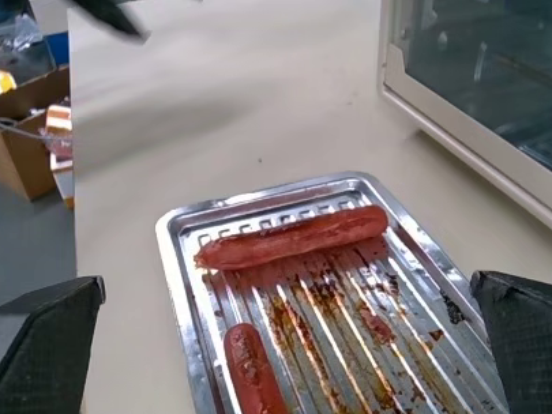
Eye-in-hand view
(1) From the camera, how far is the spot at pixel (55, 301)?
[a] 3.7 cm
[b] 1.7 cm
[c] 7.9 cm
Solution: c
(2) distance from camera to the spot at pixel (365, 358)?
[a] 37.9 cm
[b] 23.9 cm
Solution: b
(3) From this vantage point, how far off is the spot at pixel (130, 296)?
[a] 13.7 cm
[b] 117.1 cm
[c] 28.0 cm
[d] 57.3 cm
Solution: c
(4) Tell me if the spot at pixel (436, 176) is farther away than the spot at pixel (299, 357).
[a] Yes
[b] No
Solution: a
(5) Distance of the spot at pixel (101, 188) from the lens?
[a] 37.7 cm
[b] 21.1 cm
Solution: a
